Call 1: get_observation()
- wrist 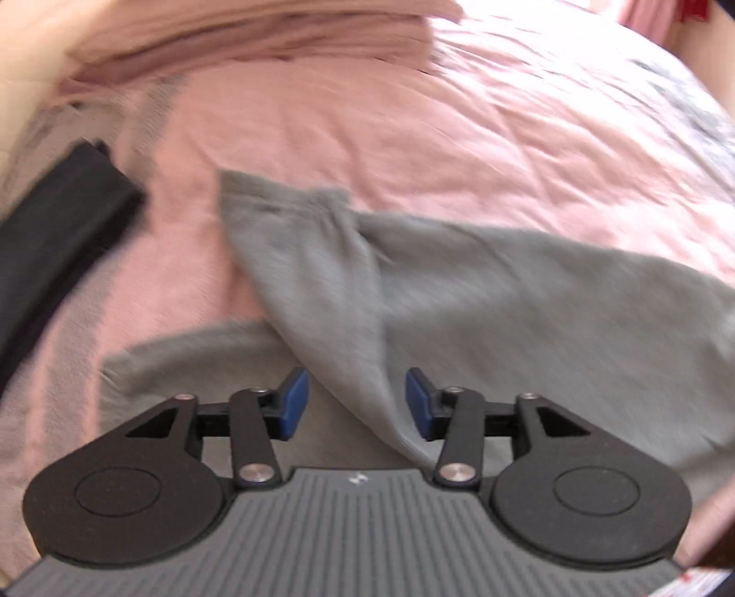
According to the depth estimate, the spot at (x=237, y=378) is 23 centimetres from the camera.
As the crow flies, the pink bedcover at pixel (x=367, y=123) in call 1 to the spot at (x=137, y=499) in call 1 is 42 centimetres.
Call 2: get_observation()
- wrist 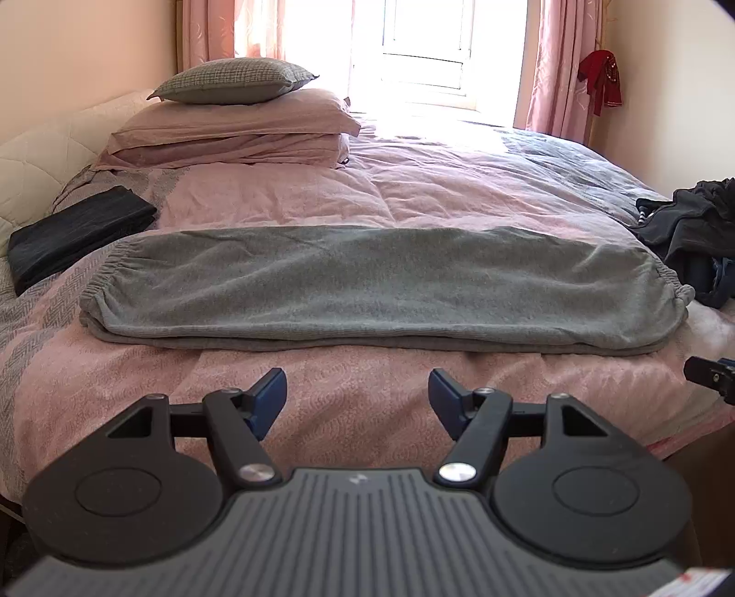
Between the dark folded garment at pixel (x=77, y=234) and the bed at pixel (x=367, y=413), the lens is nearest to the bed.
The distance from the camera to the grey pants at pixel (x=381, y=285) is 40 centimetres.
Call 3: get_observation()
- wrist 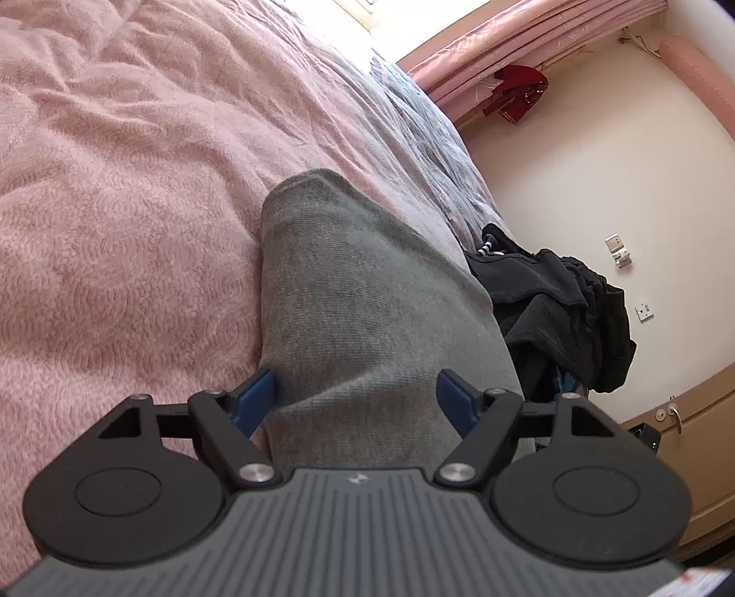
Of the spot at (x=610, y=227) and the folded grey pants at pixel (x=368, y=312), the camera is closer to the folded grey pants at pixel (x=368, y=312).
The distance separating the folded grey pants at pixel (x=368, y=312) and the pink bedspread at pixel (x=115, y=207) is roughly 16 centimetres.
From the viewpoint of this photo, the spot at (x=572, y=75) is 173 centimetres away.
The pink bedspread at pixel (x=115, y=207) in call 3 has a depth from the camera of 15 centimetres.
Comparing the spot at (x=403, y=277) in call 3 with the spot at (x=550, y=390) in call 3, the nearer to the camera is the spot at (x=403, y=277) in call 3.
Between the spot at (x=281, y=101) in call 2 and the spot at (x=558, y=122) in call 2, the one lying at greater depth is the spot at (x=558, y=122) in call 2.
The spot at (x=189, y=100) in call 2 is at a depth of 83 centimetres.
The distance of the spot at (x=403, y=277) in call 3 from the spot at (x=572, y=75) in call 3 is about 259 centimetres.
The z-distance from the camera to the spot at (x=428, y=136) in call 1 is 38 centimetres.
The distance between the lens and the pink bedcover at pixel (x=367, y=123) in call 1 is 39 centimetres.
